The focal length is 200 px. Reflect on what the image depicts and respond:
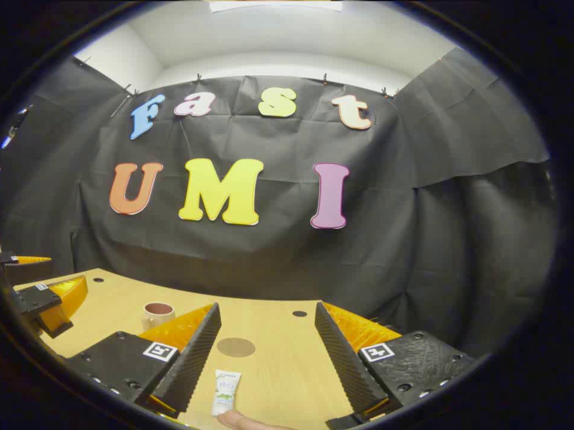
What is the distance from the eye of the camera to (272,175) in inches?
31.87

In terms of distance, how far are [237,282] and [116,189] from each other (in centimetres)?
83.7

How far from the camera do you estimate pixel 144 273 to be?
63.7cm

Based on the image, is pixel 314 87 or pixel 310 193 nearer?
pixel 310 193

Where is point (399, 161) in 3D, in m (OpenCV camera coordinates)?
(0.562, -0.302, 0.802)

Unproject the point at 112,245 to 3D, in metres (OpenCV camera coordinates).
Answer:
(-0.840, 0.160, 0.626)

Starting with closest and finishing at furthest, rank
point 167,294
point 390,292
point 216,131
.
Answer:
point 167,294
point 390,292
point 216,131

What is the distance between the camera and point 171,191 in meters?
0.745

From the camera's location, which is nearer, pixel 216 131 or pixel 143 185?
pixel 143 185

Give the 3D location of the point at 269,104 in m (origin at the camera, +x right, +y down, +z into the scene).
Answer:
(-0.081, -0.696, 0.897)

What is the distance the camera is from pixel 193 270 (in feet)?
2.271

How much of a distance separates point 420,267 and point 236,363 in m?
0.769

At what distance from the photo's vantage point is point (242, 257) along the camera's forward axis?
72.9 centimetres

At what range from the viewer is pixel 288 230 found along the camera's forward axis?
2.477 ft

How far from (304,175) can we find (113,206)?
97.5 centimetres

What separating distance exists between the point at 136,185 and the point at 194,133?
0.426 meters

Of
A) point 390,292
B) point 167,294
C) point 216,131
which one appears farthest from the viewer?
point 216,131

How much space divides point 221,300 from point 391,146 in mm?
1123

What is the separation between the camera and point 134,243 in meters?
0.650

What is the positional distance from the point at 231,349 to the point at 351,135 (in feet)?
3.518

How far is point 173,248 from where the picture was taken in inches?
26.89

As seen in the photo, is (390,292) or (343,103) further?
(343,103)

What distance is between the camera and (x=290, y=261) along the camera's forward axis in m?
0.745
